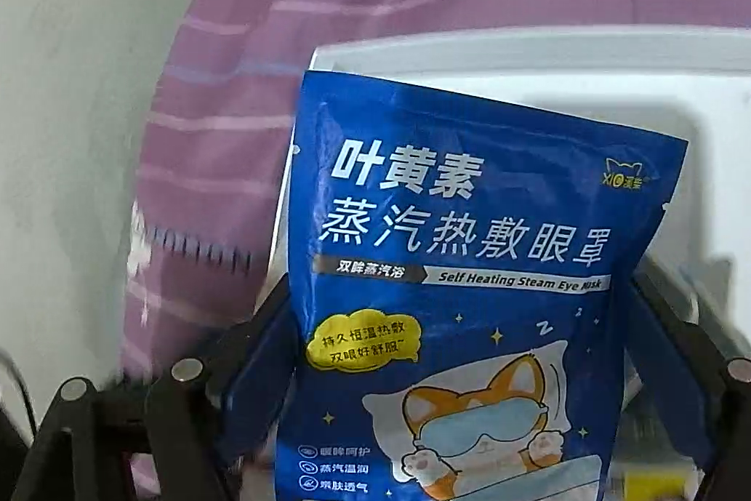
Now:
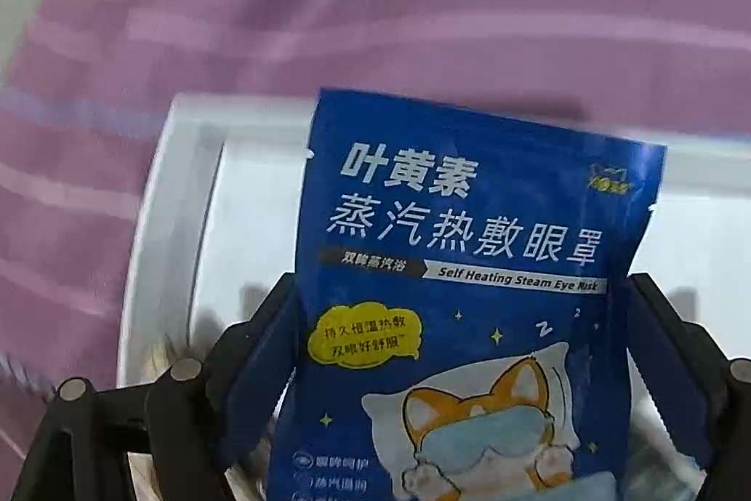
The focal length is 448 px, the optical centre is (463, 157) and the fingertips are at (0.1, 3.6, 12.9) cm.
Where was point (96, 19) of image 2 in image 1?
[241, 6]
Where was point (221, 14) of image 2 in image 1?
out of view
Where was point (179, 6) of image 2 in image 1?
out of view
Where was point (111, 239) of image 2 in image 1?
[273, 143]
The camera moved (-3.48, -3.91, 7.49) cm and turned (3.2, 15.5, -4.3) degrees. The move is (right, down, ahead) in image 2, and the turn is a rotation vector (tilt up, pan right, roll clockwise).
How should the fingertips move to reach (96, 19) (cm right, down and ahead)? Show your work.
Match in image 1: (241, 6)
Lens distortion: too large to triangulate
Estimated depth ≈ 17.6 cm
Right of the camera ≈ -20.3 cm
Down from the camera ≈ -7.6 cm
From the fingertips = (right, down, depth) - fingertips = (-20.3, -7.6, 17.6) - (0.1, 3.6, 12.9) = (-20.4, -11.2, 4.7) cm
Between the fingers? no
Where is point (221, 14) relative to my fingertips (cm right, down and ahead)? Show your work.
Match in image 1: out of view, so can't triangulate
Estimated depth ≈ 15.8 cm
Right of the camera ≈ -10.0 cm
Down from the camera ≈ -5.9 cm
From the fingertips = (right, down, depth) - fingertips = (-10.0, -5.9, 15.8) - (0.1, 3.6, 12.9) = (-10.1, -9.5, 2.9) cm
Between the fingers? no
